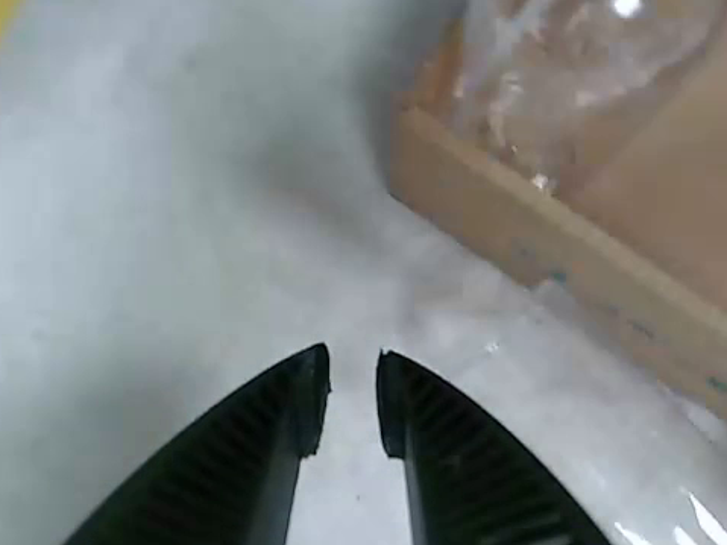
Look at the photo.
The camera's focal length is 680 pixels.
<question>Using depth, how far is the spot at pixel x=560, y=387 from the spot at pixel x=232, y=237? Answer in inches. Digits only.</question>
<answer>4</answer>
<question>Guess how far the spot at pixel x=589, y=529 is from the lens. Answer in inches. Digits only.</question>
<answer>3</answer>
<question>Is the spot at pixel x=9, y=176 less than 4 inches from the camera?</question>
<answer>no</answer>
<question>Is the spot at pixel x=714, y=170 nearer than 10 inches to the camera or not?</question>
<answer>yes</answer>
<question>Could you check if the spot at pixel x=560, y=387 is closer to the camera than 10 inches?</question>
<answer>yes</answer>
